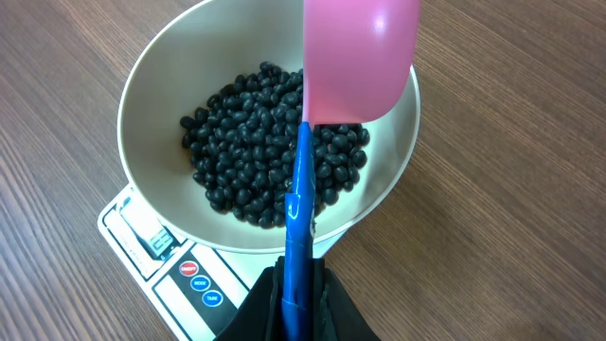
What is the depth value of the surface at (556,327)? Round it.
21 centimeters
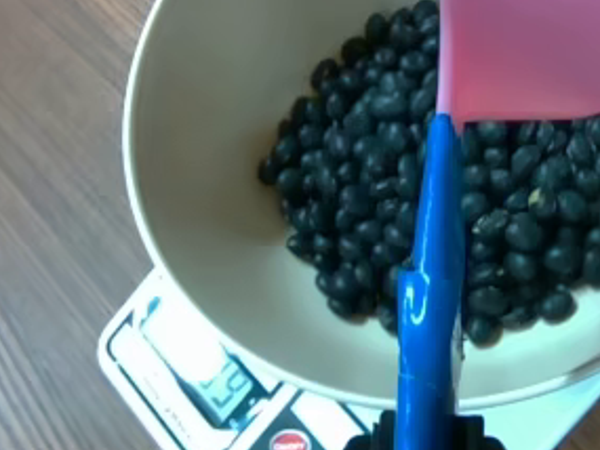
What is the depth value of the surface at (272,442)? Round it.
24 centimeters
